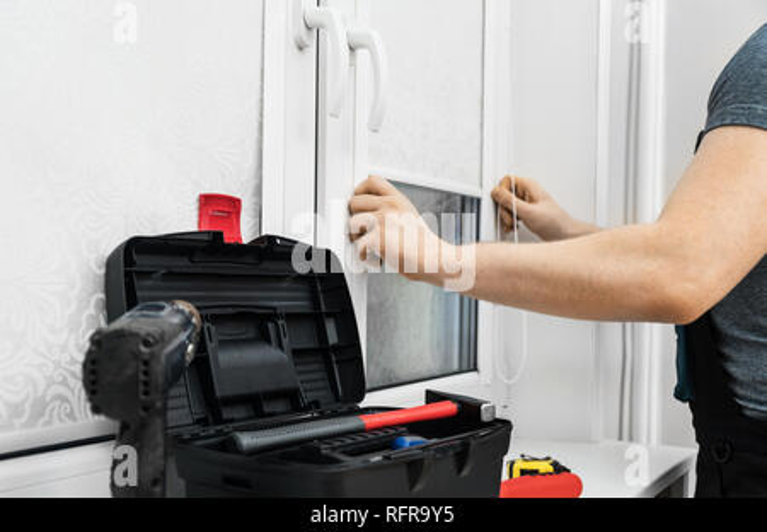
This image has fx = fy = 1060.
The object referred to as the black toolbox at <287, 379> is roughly 0.502m long.
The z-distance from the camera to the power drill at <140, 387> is 0.922m.
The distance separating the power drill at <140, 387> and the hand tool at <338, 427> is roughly 0.276m.
